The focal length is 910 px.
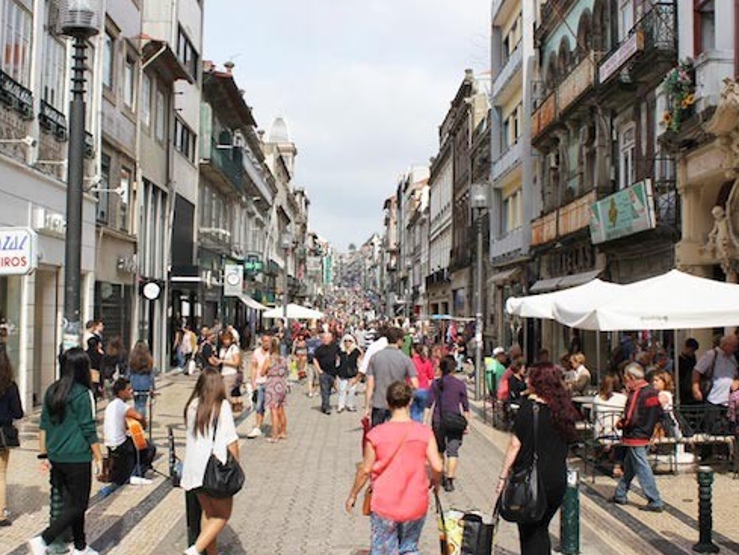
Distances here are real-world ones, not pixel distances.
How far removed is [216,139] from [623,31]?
20632 mm

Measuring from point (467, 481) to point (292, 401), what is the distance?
11095 mm

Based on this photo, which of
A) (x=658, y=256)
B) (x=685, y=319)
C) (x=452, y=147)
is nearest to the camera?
(x=685, y=319)

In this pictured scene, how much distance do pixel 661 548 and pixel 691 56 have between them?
40.7ft

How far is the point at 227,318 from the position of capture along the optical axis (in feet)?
148

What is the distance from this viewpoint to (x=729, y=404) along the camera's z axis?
38.7 ft

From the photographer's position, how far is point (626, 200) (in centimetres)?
1960

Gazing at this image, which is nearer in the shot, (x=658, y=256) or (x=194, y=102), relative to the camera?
(x=658, y=256)

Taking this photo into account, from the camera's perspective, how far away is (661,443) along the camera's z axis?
11.3 metres

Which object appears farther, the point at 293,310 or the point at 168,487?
the point at 293,310

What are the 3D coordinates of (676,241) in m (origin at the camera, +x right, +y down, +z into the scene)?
(6.22, -0.74, 18.59)

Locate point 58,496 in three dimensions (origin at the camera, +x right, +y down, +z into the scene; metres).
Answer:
(-2.41, 1.70, 7.05)

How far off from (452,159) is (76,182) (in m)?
47.1

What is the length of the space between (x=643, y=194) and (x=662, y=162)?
4.87 ft

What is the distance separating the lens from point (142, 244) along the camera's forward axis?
88.1ft

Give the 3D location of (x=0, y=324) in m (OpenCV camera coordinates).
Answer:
(-6.31, 0.80, 15.51)

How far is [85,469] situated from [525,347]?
90.7ft

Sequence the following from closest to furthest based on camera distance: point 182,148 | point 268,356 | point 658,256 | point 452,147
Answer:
point 268,356 < point 658,256 < point 182,148 < point 452,147

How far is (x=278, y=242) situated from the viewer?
236 ft

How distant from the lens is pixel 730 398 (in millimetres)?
11813

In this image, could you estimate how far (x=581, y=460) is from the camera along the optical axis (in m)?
12.8

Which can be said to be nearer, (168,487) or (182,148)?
(168,487)

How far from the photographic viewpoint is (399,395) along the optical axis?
592cm
